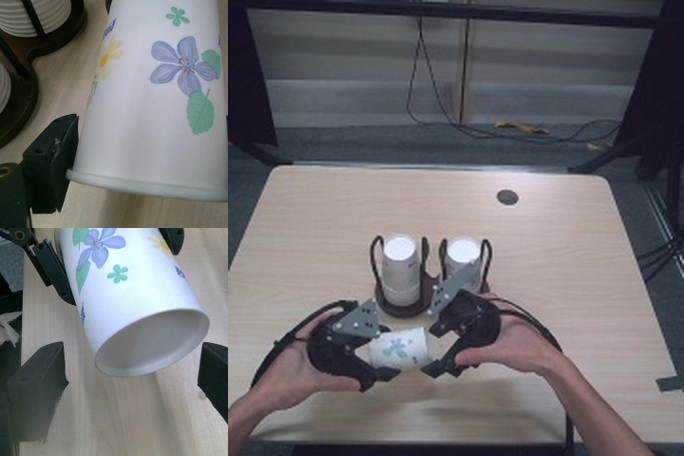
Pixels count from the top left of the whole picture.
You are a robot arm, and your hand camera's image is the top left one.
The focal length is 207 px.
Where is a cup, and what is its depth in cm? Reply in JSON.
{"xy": [155, 103], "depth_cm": 5.9}
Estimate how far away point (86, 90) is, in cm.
18.1
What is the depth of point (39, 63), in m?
0.192
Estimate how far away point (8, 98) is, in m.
0.165
